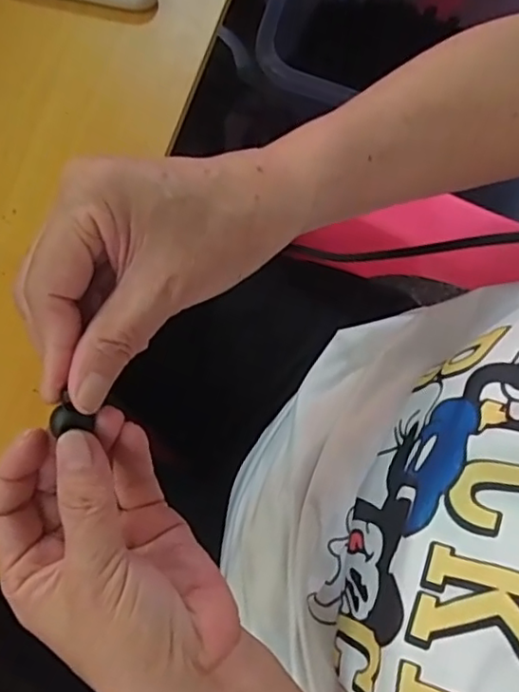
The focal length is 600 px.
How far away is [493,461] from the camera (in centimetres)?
22.3

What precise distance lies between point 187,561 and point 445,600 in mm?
101

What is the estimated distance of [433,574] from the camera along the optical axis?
0.747 feet

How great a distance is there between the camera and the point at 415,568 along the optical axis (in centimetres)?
23.1

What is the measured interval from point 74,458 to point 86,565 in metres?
0.04

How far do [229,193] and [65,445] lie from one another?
110 millimetres

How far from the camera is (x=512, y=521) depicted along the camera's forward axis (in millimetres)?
218

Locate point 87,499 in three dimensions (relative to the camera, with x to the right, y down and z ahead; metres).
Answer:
(-0.062, 0.056, 0.214)

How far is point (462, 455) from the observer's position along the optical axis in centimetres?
23.2

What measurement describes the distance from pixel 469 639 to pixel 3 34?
42.7 cm

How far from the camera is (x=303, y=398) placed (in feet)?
1.33

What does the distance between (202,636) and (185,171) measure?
17.6cm

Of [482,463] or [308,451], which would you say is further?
[308,451]

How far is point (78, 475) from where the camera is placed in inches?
8.47

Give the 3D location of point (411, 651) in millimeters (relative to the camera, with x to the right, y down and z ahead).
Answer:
(55, 112, 218)

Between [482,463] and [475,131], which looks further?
[475,131]

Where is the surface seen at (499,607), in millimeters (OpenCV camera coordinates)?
(82, 89, 205)

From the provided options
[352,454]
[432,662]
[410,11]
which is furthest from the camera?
[410,11]

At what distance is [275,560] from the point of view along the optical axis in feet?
1.13

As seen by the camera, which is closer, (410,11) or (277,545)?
(277,545)

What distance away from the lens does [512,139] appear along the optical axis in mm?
317

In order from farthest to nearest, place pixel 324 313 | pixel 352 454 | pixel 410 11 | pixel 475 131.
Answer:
1. pixel 410 11
2. pixel 324 313
3. pixel 352 454
4. pixel 475 131

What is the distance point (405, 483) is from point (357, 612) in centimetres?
6.4
